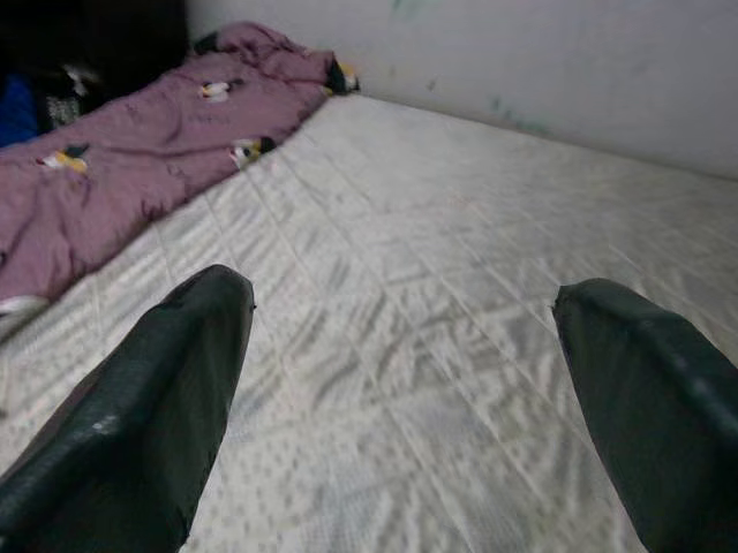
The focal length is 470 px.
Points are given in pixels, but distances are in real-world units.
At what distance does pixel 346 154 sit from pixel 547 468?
0.755 meters

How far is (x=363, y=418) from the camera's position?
20.91 inches

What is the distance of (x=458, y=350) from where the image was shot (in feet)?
2.050

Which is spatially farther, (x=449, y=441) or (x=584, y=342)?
(x=449, y=441)

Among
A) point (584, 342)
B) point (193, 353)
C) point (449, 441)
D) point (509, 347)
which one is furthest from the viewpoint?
point (509, 347)

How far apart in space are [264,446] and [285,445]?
2.2 centimetres

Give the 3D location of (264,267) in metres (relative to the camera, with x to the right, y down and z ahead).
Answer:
(-0.157, -0.008, 0.718)

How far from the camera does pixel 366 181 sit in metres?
0.956

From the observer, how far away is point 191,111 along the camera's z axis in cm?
107.2

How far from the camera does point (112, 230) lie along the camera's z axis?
28.38 inches

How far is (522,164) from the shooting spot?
3.572 ft

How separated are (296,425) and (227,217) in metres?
0.436

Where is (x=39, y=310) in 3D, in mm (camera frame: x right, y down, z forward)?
(-429, 49, 614)

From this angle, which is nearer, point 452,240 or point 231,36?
point 452,240

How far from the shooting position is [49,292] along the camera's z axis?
0.621 meters

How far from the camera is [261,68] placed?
1.278 metres

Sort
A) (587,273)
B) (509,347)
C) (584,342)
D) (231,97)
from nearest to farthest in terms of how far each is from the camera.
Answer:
(584,342), (509,347), (587,273), (231,97)

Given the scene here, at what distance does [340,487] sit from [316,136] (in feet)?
2.747

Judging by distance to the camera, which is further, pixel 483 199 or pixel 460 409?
pixel 483 199

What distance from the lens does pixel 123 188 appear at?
2.627ft

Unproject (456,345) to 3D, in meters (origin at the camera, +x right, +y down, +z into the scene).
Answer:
(0.120, 0.097, 0.632)

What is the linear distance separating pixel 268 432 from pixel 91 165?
2.118ft

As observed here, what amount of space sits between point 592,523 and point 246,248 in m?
0.584
